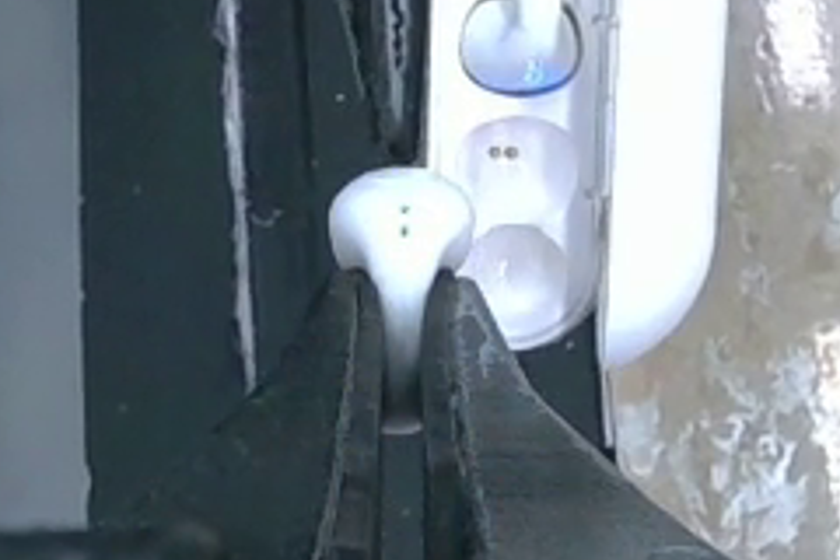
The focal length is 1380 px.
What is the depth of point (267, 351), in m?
0.40
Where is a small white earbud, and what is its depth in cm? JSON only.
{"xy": [397, 218], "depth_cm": 14.2}
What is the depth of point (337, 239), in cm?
14.4
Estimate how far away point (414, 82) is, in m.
0.19
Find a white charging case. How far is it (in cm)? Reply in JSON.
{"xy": [589, 180], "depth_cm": 18.1}
